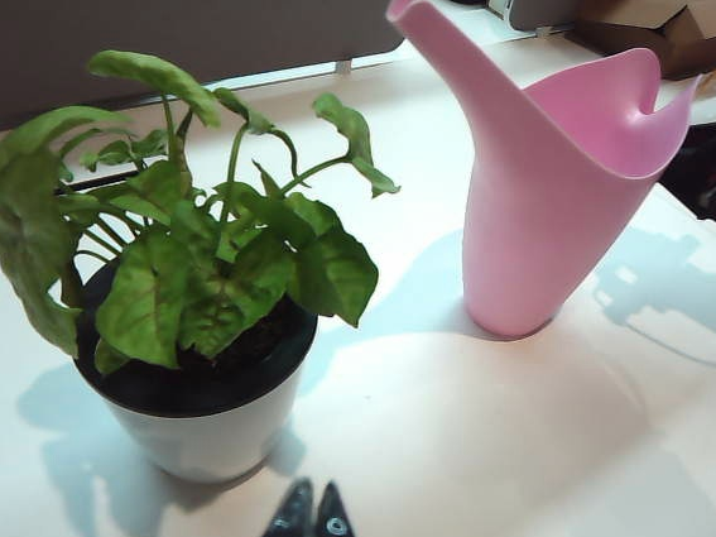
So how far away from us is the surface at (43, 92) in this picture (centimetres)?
63.5 centimeters, roughly.
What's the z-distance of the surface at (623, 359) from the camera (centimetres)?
49.5 centimeters, roughly.
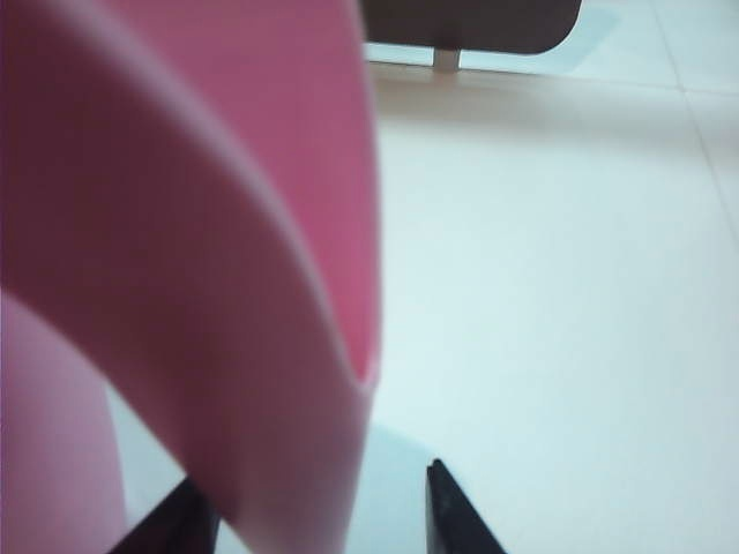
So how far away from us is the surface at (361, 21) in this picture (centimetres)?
46.1 centimeters, roughly.
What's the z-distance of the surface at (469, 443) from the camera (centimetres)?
22.4 centimeters, roughly.
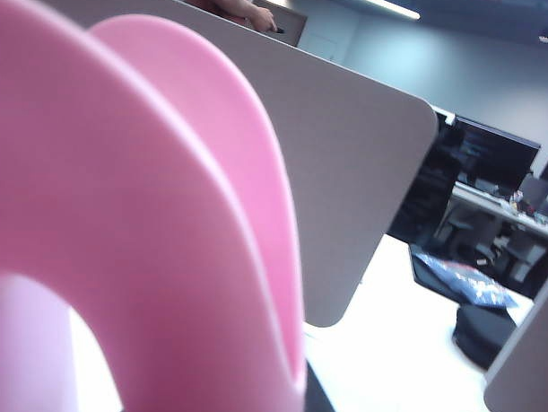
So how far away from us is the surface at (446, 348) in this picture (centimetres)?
71.1 centimeters, roughly.
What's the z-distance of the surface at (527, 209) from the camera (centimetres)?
345.8 centimeters, roughly.
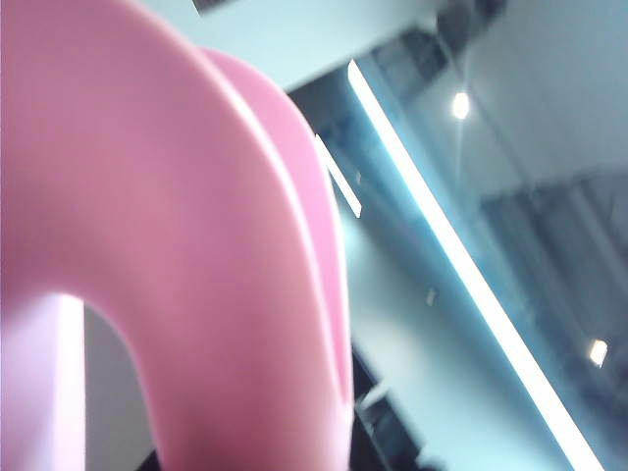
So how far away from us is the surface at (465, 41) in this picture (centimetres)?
283.4 centimeters, roughly.
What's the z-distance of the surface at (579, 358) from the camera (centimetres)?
382.2 centimeters, roughly.
